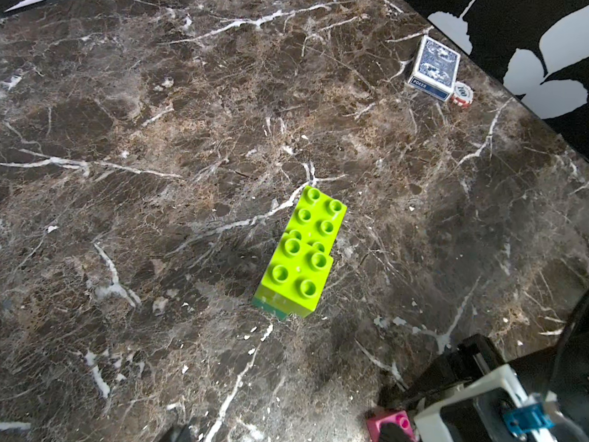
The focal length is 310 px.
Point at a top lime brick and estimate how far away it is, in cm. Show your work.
Pixel: (318, 214)
Edge pixels: (294, 208), (338, 230)
Apparent size = sqrt((338 - 294)**2 + (230 - 208)**2) = 49 px
Real size ~ 3.1 cm
Depth = focal length * real size / apparent size = 310 * 3.1 / 49 = 19.6 cm
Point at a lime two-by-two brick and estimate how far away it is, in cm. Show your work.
Pixel: (297, 273)
Edge pixels: (278, 244), (330, 268)
Apparent size = sqrt((330 - 278)**2 + (268 - 244)**2) = 57 px
Real size ~ 3.0 cm
Depth = focal length * real size / apparent size = 310 * 3.0 / 57 = 16.3 cm
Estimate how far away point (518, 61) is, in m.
0.55
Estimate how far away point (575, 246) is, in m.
0.42
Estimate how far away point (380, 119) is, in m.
0.43
